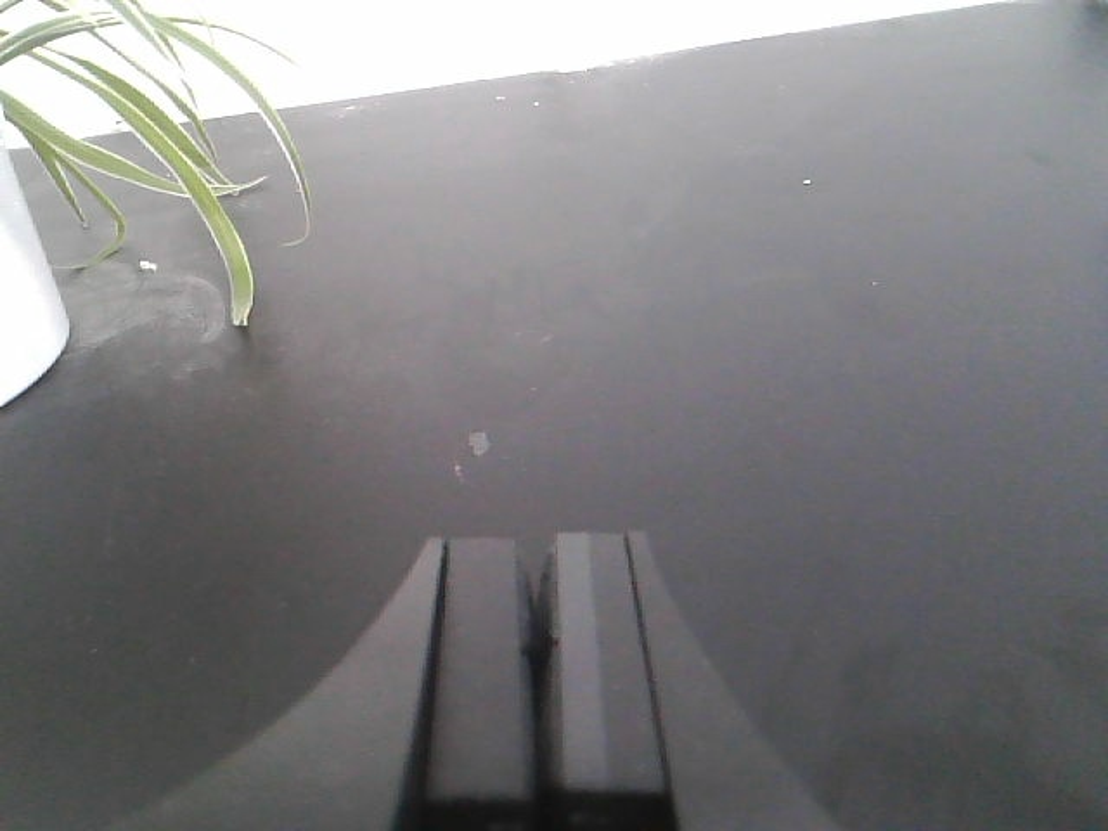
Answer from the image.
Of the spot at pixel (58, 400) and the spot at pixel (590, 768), the spot at pixel (590, 768) is higher.
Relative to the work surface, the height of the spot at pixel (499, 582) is 14 centimeters.
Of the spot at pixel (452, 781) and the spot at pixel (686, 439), the spot at pixel (686, 439) is lower.
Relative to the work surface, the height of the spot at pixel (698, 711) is 14 centimeters.
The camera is 22 centimeters above the work surface.
